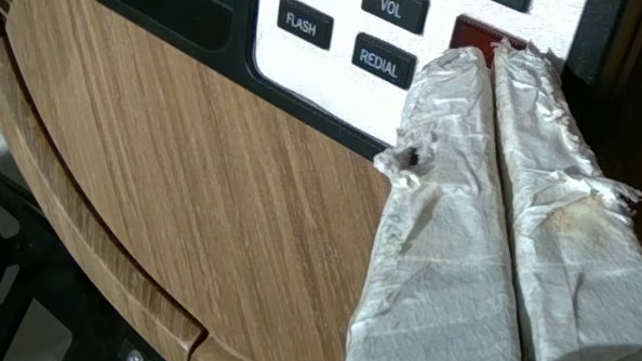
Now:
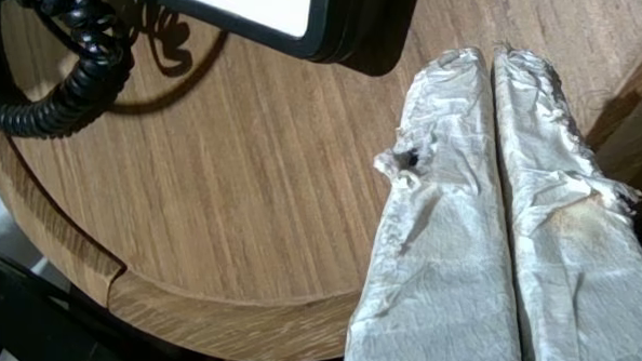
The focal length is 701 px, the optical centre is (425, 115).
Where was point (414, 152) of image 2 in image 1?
on the gripper
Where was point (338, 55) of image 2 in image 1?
hidden
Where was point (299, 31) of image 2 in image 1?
hidden
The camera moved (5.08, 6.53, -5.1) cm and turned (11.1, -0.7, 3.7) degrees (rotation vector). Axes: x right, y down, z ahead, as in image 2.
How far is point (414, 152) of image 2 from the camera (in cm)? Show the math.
In image 1: it moves with the camera, so can't triangulate
Depth by eye ≈ 9.6 cm
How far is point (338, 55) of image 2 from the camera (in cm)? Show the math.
In image 1: hidden, so can't triangulate
Depth by eye ≈ 18.9 cm
